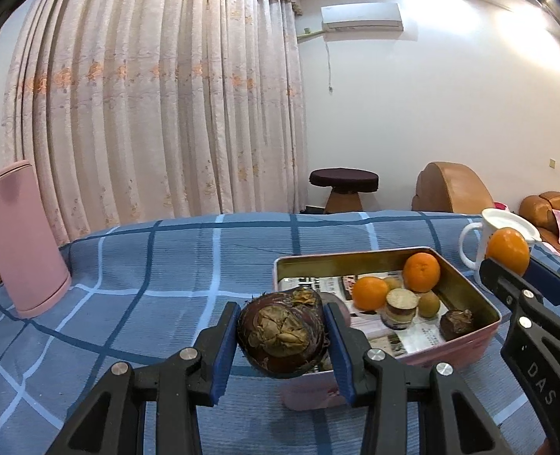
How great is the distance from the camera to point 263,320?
96 mm

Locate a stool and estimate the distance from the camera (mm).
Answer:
[343,188], 1973 mm

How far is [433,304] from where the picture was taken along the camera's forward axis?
0.661 feet

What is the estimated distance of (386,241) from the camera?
1.008 feet

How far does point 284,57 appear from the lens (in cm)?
186.1

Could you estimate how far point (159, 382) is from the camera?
5.5 cm

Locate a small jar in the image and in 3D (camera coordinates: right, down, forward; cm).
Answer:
[400, 308], at (11.2, 7.3, 19.0)

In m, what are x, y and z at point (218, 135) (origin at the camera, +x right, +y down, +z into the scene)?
(-0.378, -0.579, 1.376)

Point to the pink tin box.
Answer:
[470, 336]

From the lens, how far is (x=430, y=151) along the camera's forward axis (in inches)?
76.46

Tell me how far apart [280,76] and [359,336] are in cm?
231.1

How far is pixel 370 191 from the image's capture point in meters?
1.96

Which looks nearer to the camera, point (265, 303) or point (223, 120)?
point (265, 303)

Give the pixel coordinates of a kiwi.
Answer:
[428, 304]

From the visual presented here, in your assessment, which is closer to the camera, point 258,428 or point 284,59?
point 258,428

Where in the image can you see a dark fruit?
[456, 323]

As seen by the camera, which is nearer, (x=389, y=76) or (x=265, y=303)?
(x=265, y=303)

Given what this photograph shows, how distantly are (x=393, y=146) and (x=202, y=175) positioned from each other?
1.86 meters

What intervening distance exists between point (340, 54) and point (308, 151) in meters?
1.19

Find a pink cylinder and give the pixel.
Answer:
(22, 236)

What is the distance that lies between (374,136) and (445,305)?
235.3cm

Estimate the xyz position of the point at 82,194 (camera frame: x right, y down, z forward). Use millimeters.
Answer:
(-835, -162, 747)

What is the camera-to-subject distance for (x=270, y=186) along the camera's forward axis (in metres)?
2.08
